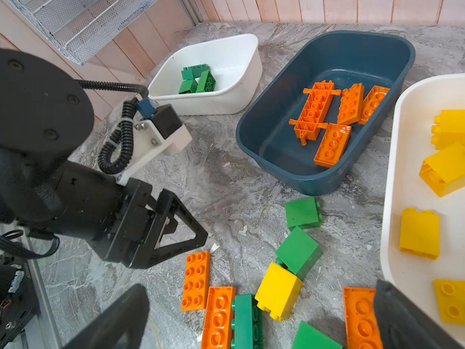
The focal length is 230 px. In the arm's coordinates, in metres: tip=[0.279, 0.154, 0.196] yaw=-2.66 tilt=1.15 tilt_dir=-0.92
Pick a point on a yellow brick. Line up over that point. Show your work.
Yellow brick: pixel (280, 287)
Spot straight below the gripper: (320, 327)
Gap right in the picture ≈ -0.031 m
Gap up in the picture ≈ 0.031 m
Picture right, in the arm's axes = (cos(yaw), sin(yaw)) = (cos(-2.66), sin(-2.66)) = (-0.886, -0.463)
Picture up, in the arm's axes = (-sin(yaw), cos(yaw)) = (0.463, -0.886)
Move = gap right × picture right + gap up × picture up = -0.031 × (-0.886, -0.463) + 0.031 × (0.463, -0.886) = (0.042, -0.013) m
New position = tip + move = (0.279, 0.154) + (0.042, -0.013) = (0.321, 0.141) m
Length of the move = √(0.042² + (-0.013)²) = 0.044 m
Already lined up (within 0.02 m)? 0.044 ≥ 0.02, so no
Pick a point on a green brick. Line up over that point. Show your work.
Green brick: pixel (298, 253)
Spot straight below the gripper: (320, 327)
Gap right in the picture ≈ -0.009 m
Gap up in the picture ≈ 0.061 m
Picture right, in the arm's axes = (cos(yaw), sin(yaw)) = (cos(-2.66), sin(-2.66)) = (-0.886, -0.463)
Picture up, in the arm's axes = (-sin(yaw), cos(yaw)) = (0.463, -0.886)
Move = gap right × picture right + gap up × picture up = -0.009 × (-0.886, -0.463) + 0.061 × (0.463, -0.886) = (0.036, -0.050) m
New position = tip + move = (0.279, 0.154) + (0.036, -0.050) = (0.315, 0.104) m
Length of the move = √(0.036² + (-0.050)²) = 0.062 m
Already lined up (within 0.02 m)? 0.062 ≥ 0.02, so no
